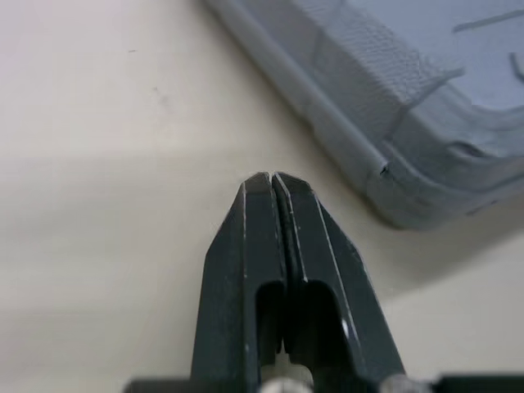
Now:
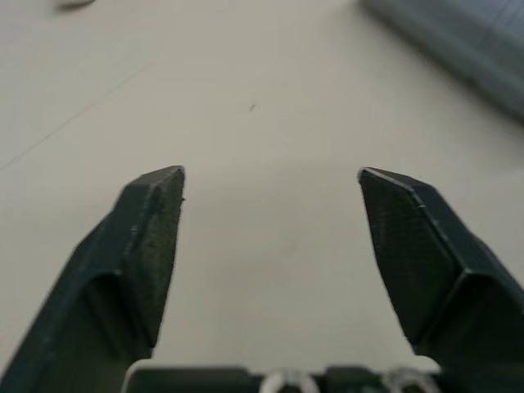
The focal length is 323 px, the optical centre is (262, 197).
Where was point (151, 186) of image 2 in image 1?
on the gripper
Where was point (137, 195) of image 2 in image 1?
on the gripper
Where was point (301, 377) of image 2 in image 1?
moved
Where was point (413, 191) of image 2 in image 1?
on the gripper
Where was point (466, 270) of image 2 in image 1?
on the gripper
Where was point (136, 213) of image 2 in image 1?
on the gripper
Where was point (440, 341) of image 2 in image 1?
on the gripper
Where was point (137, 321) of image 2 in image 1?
on the gripper
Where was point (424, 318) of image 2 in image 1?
on the gripper
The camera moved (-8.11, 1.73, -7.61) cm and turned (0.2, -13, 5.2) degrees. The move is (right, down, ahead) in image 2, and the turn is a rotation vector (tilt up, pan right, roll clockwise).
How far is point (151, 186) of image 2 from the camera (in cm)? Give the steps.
In image 1: it moves with the camera, so can't triangulate
Estimated depth: about 7.0 cm
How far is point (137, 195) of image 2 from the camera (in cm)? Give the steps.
In image 1: it moves with the camera, so can't triangulate
Estimated depth: about 6.8 cm
